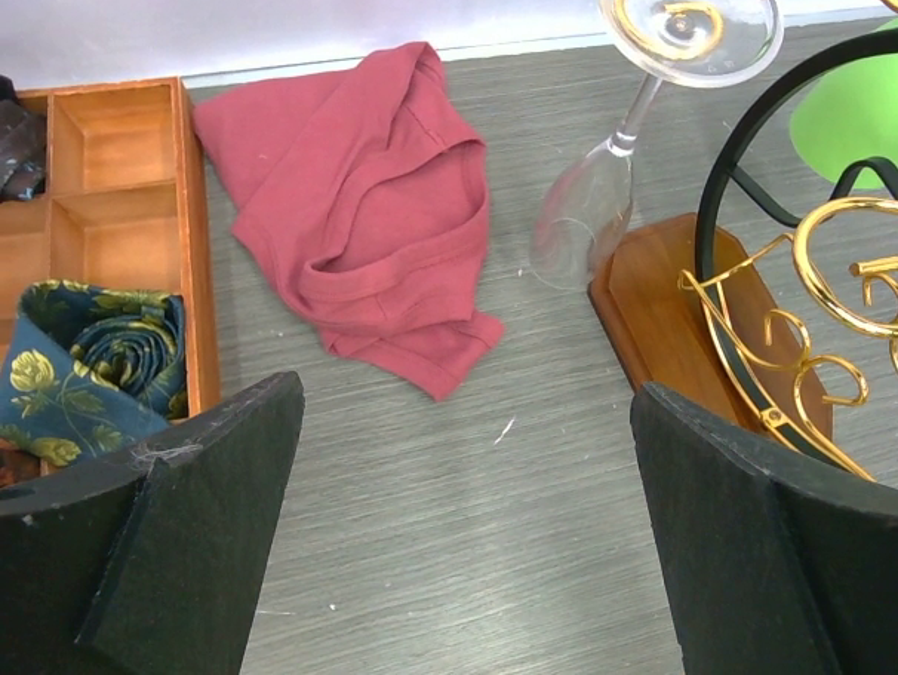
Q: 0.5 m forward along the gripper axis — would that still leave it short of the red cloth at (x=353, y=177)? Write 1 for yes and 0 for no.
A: 0
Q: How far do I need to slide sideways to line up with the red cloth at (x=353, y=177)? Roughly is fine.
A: For the red cloth at (x=353, y=177): 9 cm to the left.
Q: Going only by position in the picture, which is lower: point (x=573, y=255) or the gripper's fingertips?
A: The gripper's fingertips are lower in the picture.
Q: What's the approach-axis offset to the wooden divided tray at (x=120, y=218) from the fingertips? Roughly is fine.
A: Estimated 24 cm.
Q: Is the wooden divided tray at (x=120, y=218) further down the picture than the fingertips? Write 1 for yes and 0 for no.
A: 0.
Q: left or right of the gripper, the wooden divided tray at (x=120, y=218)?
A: For the wooden divided tray at (x=120, y=218), it's left.
